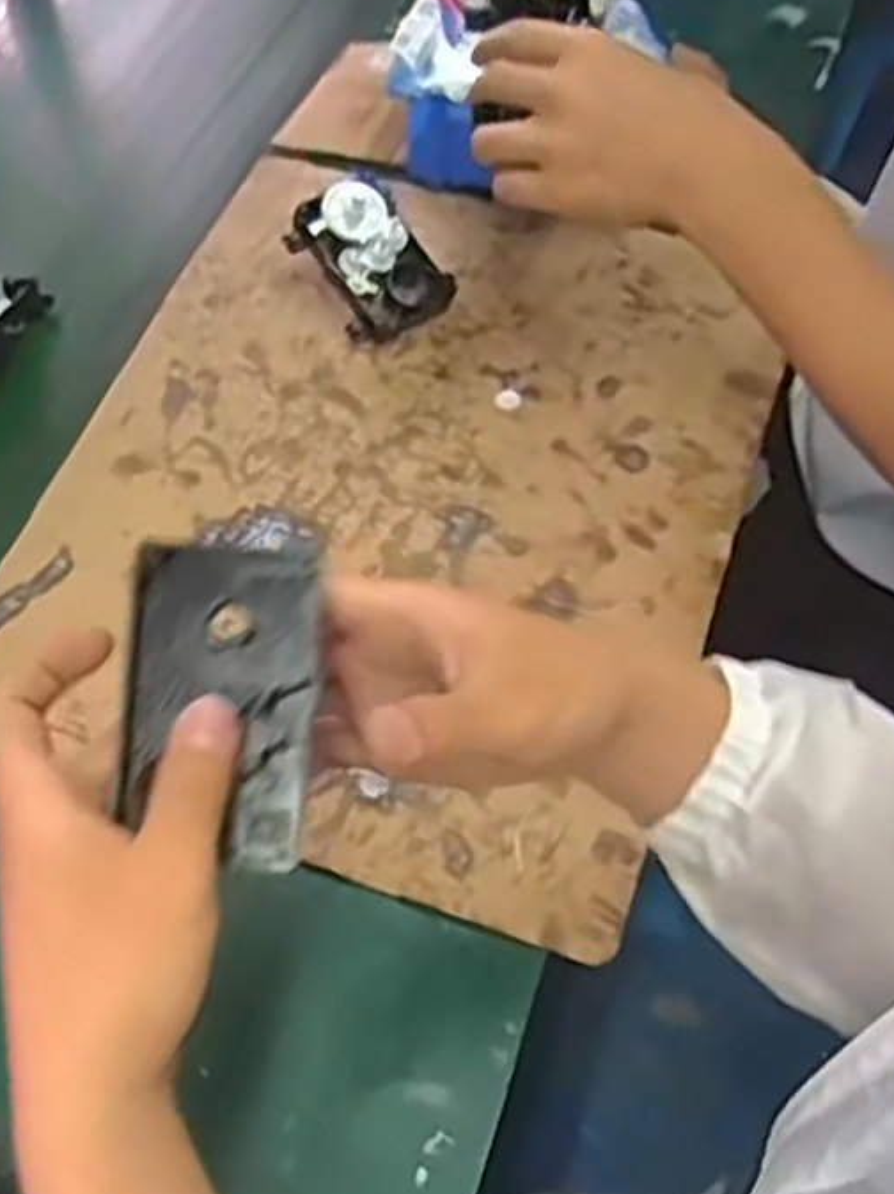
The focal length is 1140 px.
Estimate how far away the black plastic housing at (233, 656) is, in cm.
36.5
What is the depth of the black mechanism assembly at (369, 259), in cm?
70.1
